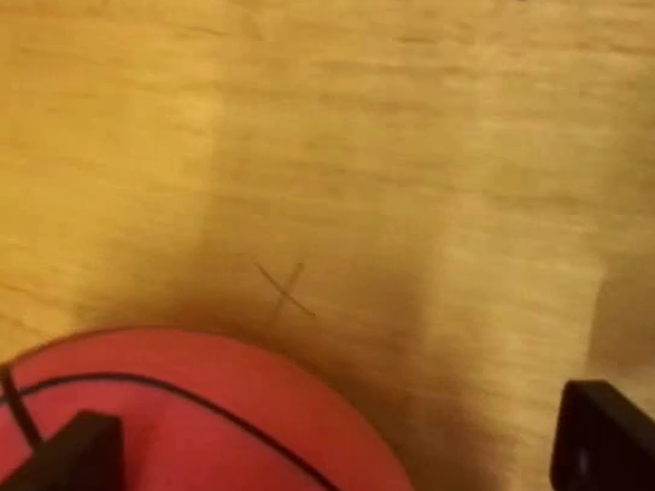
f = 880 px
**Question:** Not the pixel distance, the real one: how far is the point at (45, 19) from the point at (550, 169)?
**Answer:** 12.5 cm.

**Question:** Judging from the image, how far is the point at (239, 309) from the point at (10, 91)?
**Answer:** 8.5 cm.

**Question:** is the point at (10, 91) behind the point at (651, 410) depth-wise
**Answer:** Yes.

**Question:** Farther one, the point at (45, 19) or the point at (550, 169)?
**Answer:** The point at (45, 19).

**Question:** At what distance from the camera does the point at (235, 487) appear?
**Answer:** 15.6 cm.

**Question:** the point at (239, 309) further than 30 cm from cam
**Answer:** No.

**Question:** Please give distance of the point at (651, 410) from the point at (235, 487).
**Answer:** 8.8 cm.

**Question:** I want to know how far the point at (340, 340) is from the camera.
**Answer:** 21.4 cm.

